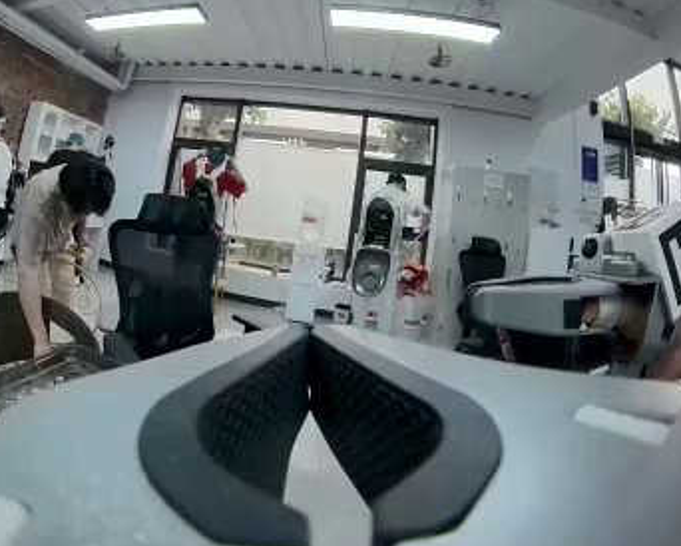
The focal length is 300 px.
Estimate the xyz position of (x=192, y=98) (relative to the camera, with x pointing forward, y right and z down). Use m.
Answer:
(3.493, -2.168, -2.433)

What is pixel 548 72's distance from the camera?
2.562 meters

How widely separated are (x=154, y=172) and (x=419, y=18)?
3.819 m

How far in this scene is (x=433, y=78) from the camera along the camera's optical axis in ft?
10.332

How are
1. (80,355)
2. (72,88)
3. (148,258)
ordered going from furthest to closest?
1. (72,88)
2. (148,258)
3. (80,355)

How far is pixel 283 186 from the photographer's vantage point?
146.30 inches

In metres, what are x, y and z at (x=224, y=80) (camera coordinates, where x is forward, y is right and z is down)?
(3.178, -1.536, -2.464)

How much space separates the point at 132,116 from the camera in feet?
11.066

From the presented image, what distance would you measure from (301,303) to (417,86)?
3.005 metres

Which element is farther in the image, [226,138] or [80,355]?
[226,138]

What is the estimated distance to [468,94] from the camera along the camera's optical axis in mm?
3278

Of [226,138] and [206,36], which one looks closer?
[206,36]

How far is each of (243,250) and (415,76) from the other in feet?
10.374

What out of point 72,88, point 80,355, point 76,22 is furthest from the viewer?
point 72,88

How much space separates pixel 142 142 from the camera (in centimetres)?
346.3

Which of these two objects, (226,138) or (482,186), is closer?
(482,186)

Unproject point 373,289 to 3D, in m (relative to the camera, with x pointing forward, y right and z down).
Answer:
(2.617, 0.277, 0.147)

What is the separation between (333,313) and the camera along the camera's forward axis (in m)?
3.559

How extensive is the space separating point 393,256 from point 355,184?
5.056ft

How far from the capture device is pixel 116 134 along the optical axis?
11.173 ft

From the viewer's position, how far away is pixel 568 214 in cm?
371.4

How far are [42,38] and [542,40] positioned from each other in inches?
208.16

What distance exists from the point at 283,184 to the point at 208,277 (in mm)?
2580
